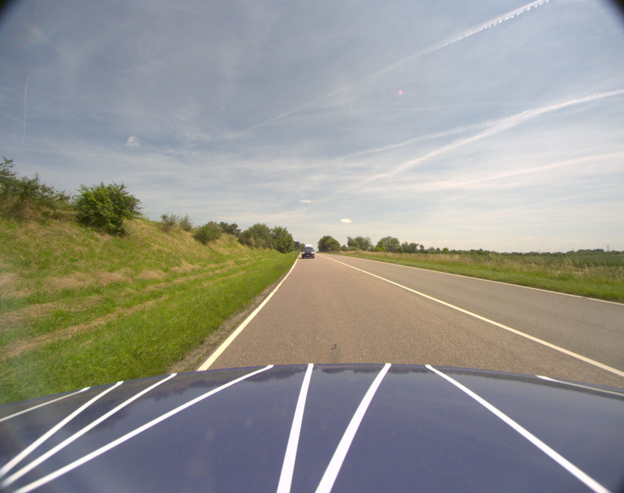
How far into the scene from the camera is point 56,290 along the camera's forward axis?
5.64 meters

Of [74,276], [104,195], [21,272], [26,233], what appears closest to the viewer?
[21,272]

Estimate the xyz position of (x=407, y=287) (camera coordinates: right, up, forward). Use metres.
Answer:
(3.76, -1.65, 9.04)

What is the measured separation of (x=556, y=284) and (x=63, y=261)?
16.6 meters

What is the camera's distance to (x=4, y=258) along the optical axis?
5600mm

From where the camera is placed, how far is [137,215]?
35.7 feet

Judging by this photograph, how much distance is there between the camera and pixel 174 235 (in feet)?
50.1

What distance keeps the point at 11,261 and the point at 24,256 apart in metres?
0.39

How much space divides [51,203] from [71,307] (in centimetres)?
494

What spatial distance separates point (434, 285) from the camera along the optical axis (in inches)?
367

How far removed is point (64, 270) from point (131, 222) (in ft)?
22.9

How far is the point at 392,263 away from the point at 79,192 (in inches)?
812

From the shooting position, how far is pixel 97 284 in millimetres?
6630

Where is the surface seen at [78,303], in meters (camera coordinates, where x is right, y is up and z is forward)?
(-5.73, -1.40, 5.56)

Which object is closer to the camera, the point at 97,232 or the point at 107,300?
the point at 107,300

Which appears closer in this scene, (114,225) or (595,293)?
(595,293)

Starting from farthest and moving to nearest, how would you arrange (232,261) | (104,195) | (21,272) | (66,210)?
(232,261) → (104,195) → (66,210) → (21,272)

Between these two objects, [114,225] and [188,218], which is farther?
[188,218]

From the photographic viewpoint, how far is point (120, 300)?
21.2 ft

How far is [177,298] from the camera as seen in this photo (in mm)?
7850

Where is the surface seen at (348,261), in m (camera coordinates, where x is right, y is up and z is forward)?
(4.00, -1.64, 24.84)

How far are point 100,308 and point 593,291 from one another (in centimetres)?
1406

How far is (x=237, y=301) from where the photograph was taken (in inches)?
249
